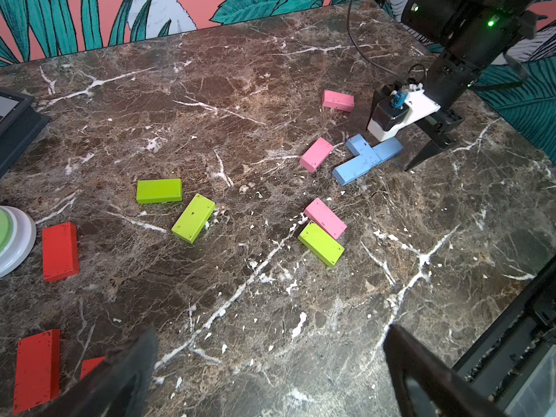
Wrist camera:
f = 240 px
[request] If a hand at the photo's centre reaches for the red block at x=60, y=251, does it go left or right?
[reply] Left
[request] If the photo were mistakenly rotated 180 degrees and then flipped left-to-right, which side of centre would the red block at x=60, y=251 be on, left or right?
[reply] Left
